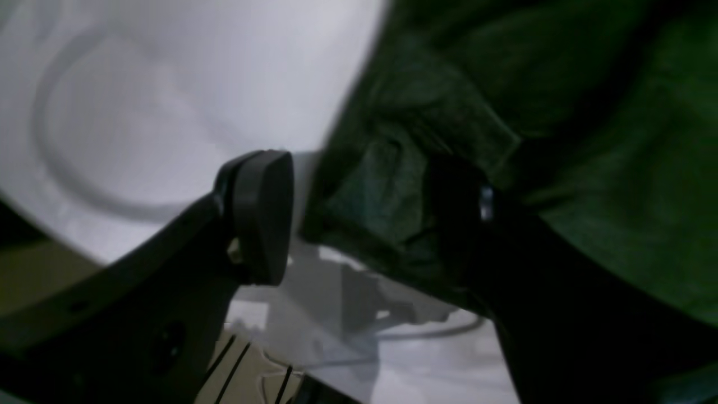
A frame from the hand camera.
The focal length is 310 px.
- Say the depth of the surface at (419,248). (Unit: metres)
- About 0.145 m from the camera.
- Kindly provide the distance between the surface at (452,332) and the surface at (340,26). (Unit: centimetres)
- Close to 16.7 cm.
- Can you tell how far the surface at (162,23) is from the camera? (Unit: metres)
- 0.152 m, roughly.
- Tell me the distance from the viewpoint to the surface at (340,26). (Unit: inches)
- I'd say 5.5 in.
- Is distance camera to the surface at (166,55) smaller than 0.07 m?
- no
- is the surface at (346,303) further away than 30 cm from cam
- no
